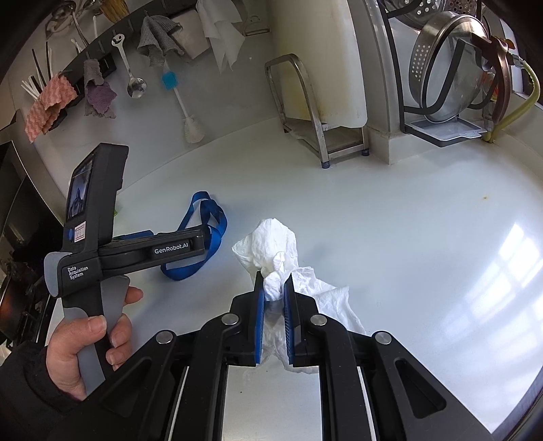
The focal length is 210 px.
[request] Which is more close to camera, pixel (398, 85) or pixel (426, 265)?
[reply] Pixel (426, 265) sits closer.
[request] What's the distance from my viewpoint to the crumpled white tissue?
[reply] Roughly 12.4 cm.
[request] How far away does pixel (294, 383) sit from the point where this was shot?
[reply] About 11.5 cm.
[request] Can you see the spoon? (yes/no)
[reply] Yes.
